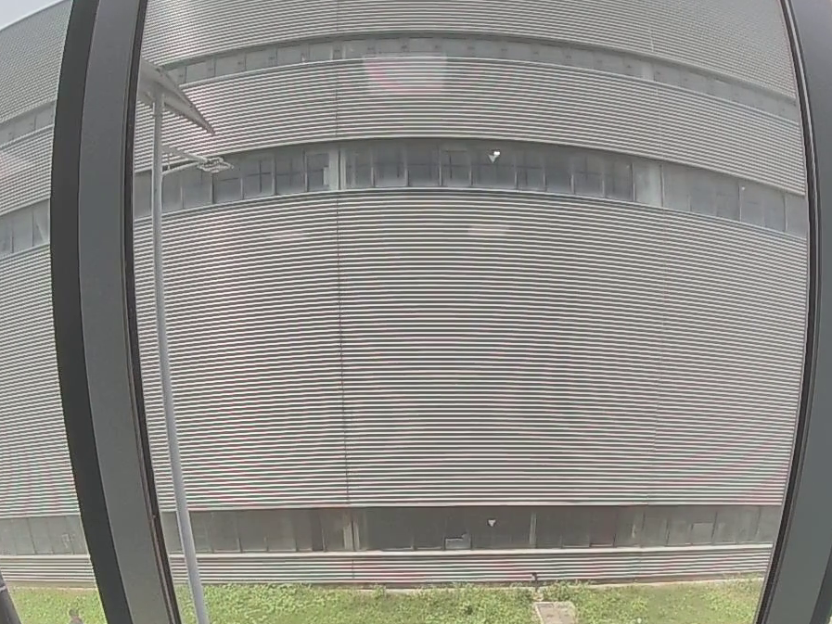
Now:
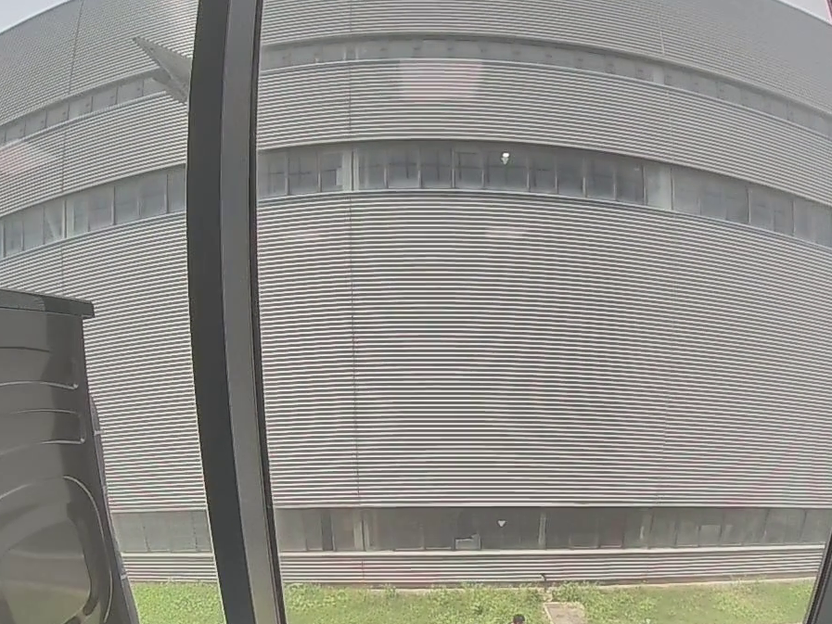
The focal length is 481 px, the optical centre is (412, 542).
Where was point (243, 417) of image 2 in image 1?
[116, 429]
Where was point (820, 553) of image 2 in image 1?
[769, 559]
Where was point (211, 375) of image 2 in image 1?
[74, 389]
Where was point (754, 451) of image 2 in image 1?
[678, 449]
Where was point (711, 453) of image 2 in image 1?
[626, 453]
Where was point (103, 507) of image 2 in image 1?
out of view
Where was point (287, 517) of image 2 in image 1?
[174, 527]
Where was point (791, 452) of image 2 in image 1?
[724, 450]
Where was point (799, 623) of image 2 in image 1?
out of view
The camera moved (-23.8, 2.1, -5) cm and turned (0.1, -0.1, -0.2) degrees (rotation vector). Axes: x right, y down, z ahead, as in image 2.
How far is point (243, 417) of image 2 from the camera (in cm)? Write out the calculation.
Same point in image 1: (116, 429)
Lens distortion: too large to triangulate
Depth by eye ≈ 85.5 cm
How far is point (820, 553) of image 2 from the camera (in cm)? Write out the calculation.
Same point in image 1: (769, 559)
Lens distortion: too large to triangulate
Depth by eye ≈ 106.0 cm
